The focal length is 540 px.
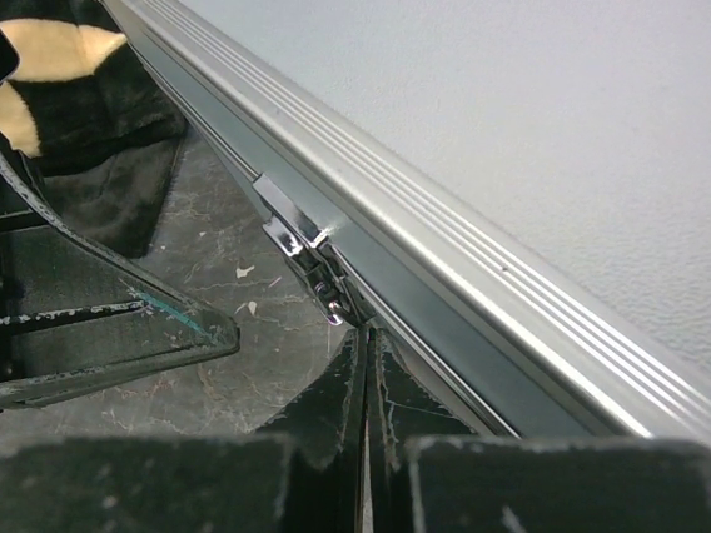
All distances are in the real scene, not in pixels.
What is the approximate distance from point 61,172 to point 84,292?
21.4cm

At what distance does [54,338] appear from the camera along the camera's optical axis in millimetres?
189

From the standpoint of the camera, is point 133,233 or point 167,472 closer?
point 167,472

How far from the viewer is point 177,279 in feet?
1.011

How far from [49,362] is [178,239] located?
0.149m

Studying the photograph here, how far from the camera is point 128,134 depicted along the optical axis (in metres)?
0.364

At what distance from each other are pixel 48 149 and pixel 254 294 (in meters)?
0.187

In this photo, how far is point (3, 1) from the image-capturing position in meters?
0.330

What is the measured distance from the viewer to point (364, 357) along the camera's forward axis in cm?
11.7

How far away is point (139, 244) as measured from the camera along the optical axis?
0.328 meters

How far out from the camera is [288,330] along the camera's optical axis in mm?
263

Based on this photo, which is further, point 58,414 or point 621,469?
point 58,414

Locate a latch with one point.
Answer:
(304, 243)

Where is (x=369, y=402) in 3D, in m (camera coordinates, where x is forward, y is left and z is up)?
(0.093, -0.003, -0.023)

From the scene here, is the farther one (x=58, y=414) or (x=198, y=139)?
(x=198, y=139)

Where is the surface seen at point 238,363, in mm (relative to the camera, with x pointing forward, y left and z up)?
(262, 56, -47)

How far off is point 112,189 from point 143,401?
154mm

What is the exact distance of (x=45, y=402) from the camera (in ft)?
0.664
